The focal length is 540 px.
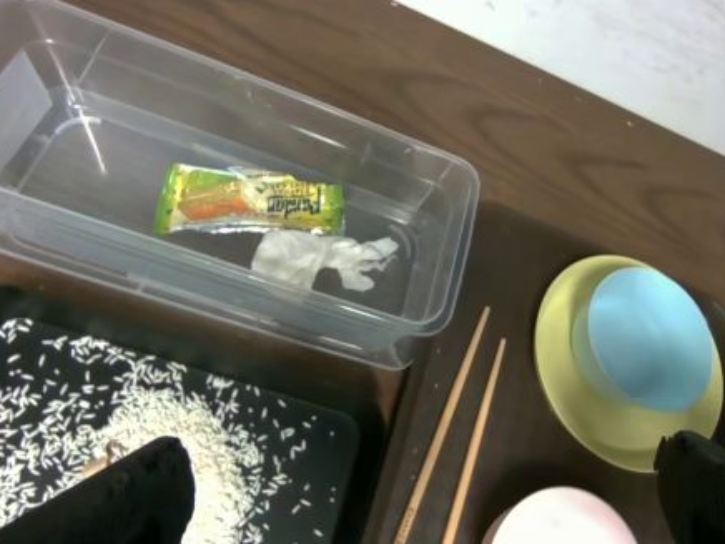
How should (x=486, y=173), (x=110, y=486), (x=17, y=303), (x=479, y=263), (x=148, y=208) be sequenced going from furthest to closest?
(x=486, y=173) > (x=479, y=263) > (x=148, y=208) > (x=17, y=303) > (x=110, y=486)

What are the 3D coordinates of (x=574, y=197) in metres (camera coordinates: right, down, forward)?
(0.209, -0.074, 0.511)

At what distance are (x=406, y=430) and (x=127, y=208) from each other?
26.3cm

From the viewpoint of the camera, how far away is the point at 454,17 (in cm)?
54.9

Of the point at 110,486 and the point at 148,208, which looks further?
the point at 148,208

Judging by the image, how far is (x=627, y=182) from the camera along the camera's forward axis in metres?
0.533

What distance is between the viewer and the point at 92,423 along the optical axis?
0.362 metres

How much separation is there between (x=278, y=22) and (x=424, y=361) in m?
0.345

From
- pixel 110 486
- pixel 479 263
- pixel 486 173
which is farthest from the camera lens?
pixel 486 173

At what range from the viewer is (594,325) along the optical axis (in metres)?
0.406

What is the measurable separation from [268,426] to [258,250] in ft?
0.401

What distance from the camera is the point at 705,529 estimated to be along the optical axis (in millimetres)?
81

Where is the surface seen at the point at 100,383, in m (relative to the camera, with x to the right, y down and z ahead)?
(-0.170, 0.073, 0.372)

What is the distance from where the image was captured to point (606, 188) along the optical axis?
0.523 meters

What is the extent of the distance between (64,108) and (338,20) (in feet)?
0.844

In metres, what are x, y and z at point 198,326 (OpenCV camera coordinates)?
(-0.114, 0.039, 0.394)

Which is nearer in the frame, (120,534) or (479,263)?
(120,534)

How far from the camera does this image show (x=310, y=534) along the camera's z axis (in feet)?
1.186

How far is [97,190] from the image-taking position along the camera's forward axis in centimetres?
41.9

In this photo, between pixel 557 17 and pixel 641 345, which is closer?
pixel 641 345

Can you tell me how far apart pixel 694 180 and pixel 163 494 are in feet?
2.036

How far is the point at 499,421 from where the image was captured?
0.410 metres

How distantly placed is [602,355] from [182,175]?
0.346m
